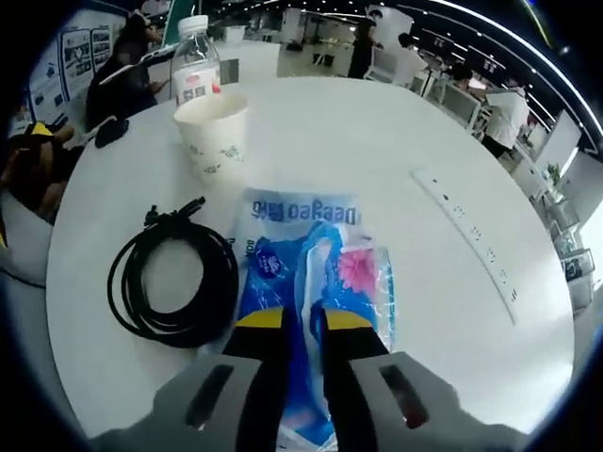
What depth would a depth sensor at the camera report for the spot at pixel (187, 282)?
5.3 in
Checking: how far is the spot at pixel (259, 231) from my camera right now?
6.2 in
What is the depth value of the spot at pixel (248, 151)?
9.2 in
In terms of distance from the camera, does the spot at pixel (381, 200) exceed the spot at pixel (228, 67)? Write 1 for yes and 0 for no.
0
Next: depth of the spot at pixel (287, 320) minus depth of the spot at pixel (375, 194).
-4.6 in
